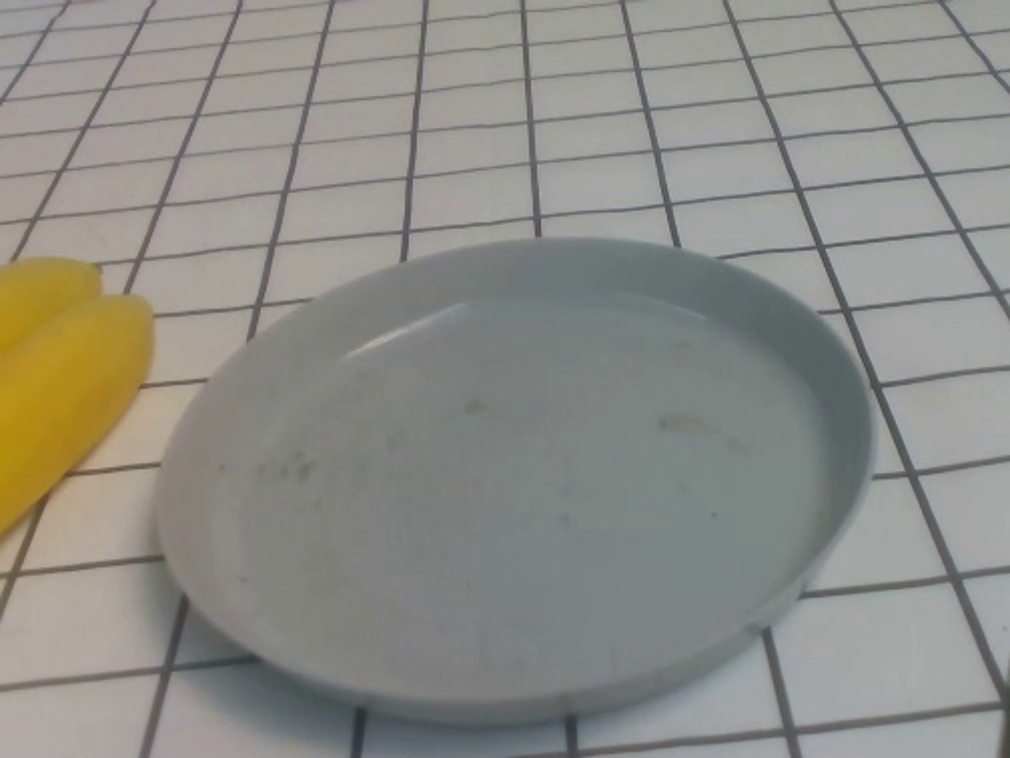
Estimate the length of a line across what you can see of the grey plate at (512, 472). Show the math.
Actual span ≈ 18.5 cm
Opposite edges: (159, 481), (868, 481)
Apparent span = 868 - 159 = 709 px
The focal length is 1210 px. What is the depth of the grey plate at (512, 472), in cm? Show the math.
Depth = focal length · actual span / apparent span = 1210 · 18.5 / 709 = 31.6 cm
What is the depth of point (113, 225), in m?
0.471
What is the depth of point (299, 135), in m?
0.521
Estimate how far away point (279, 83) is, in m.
0.564
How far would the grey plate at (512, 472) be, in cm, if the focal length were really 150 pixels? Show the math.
Depth = focal length · actual span / apparent span = 150 · 18.5 / 709 = 3.9 cm
